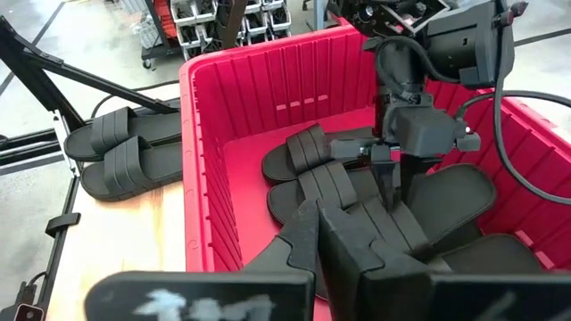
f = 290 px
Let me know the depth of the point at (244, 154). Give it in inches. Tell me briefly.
From the viewpoint of this photo, the point at (244, 154) is 24.6 inches away.
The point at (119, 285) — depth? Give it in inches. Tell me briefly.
The point at (119, 285) appears at a camera distance of 1.4 inches.
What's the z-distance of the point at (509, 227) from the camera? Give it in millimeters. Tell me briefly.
The point at (509, 227) is at a depth of 400 millimeters.
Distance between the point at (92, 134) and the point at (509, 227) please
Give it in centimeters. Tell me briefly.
The distance separating the point at (92, 134) and the point at (509, 227) is roughly 77.1 centimeters.
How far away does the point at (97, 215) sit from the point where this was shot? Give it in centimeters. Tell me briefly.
In camera coordinates, the point at (97, 215) has a depth of 56.5 centimeters.
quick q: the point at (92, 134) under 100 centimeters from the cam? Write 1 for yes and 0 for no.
1
